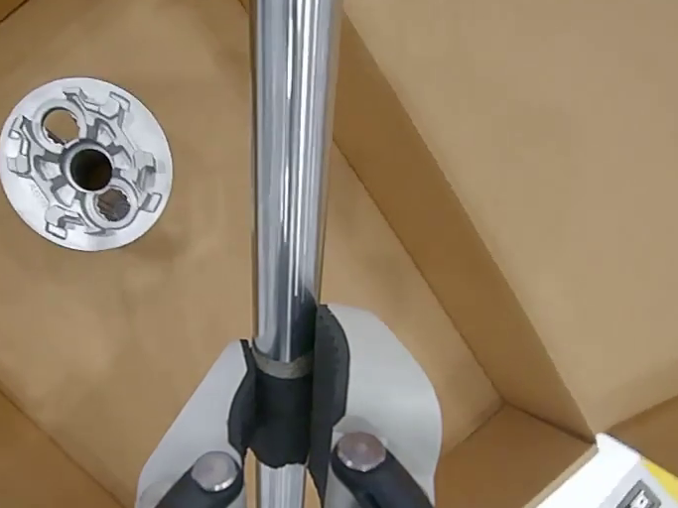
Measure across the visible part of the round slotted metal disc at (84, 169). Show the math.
True size ≈ 5.9 cm
Edges: (84, 77), (84, 250)
Apparent size = 250 − 77 = 173 px
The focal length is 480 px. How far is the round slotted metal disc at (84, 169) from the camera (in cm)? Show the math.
Depth = focal length × true size ÷ apparent size = 480 × 5.9 ÷ 173 = 16.4 cm
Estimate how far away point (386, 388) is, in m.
0.10
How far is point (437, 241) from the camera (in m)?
0.21
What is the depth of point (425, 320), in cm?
25.5
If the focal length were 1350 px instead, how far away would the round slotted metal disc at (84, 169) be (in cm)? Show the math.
Depth = focal length × true size ÷ apparent size = 1350 × 5.9 ÷ 173 = 46.0 cm
